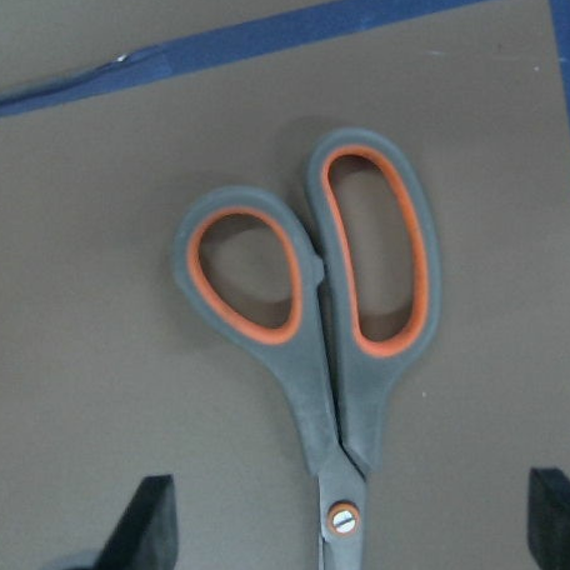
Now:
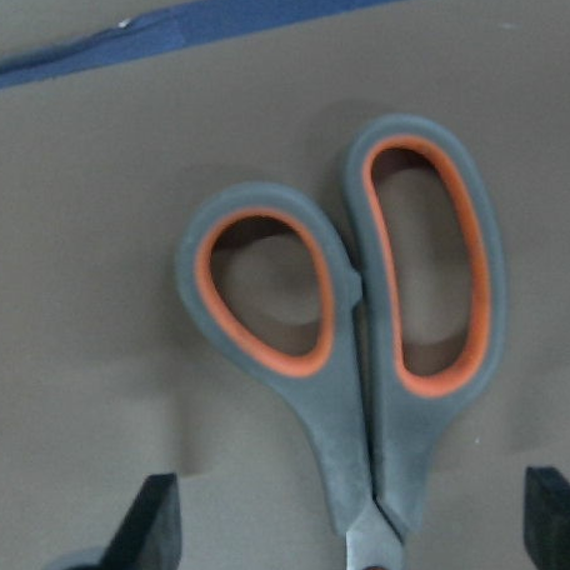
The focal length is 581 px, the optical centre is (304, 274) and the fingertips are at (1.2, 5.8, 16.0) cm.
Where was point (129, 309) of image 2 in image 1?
[131, 293]
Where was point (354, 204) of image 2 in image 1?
[315, 202]
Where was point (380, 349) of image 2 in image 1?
[340, 319]
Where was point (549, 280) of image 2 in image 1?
[475, 260]
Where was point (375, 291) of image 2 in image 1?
[335, 273]
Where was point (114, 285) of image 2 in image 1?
[118, 274]
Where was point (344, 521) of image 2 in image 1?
[316, 463]
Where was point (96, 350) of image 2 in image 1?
[104, 330]
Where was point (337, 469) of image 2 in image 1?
[309, 419]
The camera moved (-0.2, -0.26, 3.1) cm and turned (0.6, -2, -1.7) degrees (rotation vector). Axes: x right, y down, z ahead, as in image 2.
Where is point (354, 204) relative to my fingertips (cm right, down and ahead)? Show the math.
Same point in image 1: (315, 202)
Lens distortion: small, but the point shifts too little to triangulate reliably
Depth by eye ≈ 14.0 cm
Right of the camera = (x - centre x) * depth / focal length = (354 - 304) * 14.0 / 581 = 1.2 cm
Down from the camera = (y - centre y) * depth / focal length = (204 - 274) * 14.0 / 581 = -1.7 cm
Offset = (right, down, depth) - fingertips = (1.2, -1.7, 14.0) - (1.2, 5.8, 16.0) = (0.0, -7.5, -2.0) cm
Between the fingers? no
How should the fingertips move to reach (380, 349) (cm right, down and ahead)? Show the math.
Same point in image 1: (340, 319)
Lens distortion: small
Corrected for the turn = (340, 319) rotated by (-0.6, 2, 1.7) degrees = (359, 327)
Parallax in y = 327 - 349 = -22 px
Pixels from centre = 327 - 274 = 53 px
Depth = (focal length * move down - pixels from centre * move ahead) / parallax = (581 * (-0.26) - 53 * 3.1) / (-22) = (-151.06 - 164.3) / (-22) = -315.36 / (-22) = 14.3 cm
Right of the camera = (x - centre x) * depth / focal length = (380 - 304) * 14.3 / 581 = 1.9 cm
Down from the camera = (y - centre y) * depth / focal length = (349 - 274) * 14.3 / 581 = 1.8 cm
Offset = (right, down, depth) - fingertips = (1.9, 1.8, 14.3) - (1.2, 5.8, 16.0) = (0.7, -4.0, -1.7) cm
Between the fingers? no
